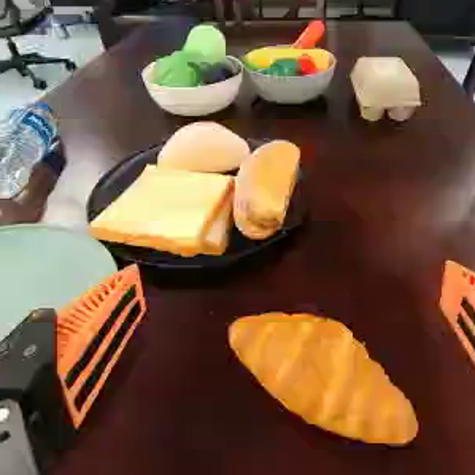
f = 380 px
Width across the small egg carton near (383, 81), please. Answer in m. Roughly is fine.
Roughly 0.10 metres.
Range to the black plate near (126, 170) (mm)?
Close to 491 millimetres.
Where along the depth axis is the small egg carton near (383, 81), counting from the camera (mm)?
Close to 588 millimetres.
